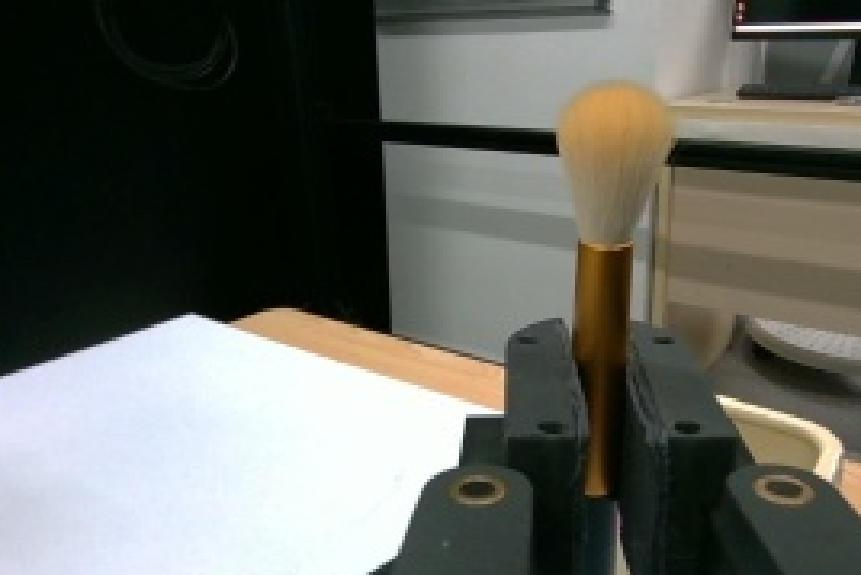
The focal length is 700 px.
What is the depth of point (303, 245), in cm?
165.0
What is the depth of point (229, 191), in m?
1.56
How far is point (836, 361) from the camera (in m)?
1.76
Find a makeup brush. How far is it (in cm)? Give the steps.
Pixel: (615, 126)
Edges: (615, 81), (615, 473)
Size in the image = 473 - 81 = 392 px
True size: about 5.3 cm
Distance = focal length * true size / size in the image = 700 * 5.3 / 392 = 9.5 cm
